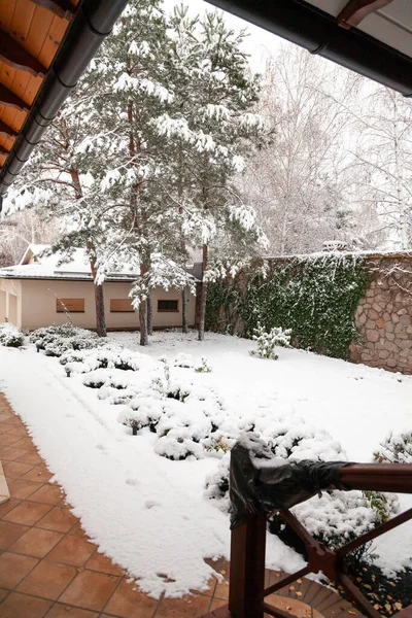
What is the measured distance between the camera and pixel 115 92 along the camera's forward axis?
9250 mm

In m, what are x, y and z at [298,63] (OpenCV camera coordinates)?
(3.44, -9.17, 13.58)

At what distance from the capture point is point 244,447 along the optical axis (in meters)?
1.47

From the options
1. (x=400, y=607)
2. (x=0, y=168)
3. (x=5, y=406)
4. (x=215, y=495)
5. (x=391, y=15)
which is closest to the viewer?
(x=391, y=15)

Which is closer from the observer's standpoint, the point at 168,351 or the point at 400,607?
the point at 400,607

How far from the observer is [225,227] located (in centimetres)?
1153

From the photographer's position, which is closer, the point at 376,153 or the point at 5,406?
the point at 5,406

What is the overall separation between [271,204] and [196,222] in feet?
19.5

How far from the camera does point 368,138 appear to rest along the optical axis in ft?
37.5

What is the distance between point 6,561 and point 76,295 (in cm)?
1261

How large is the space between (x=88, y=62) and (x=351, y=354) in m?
9.59

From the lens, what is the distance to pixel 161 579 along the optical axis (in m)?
2.26

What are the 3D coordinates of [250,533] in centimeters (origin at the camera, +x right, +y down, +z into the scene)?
(17, 85, 138)

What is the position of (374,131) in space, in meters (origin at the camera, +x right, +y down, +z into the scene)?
(5.05, -5.33, 10.91)

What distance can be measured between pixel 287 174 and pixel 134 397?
11487 mm

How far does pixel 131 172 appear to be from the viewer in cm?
943

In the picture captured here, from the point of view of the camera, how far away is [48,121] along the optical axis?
2.40m

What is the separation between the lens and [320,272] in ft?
35.0

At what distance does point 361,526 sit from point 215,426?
6.96ft

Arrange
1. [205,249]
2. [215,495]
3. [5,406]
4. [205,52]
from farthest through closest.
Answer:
1. [205,249]
2. [205,52]
3. [5,406]
4. [215,495]

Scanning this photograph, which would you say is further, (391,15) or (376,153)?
(376,153)

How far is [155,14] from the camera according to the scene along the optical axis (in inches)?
364

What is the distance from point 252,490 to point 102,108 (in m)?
11.5
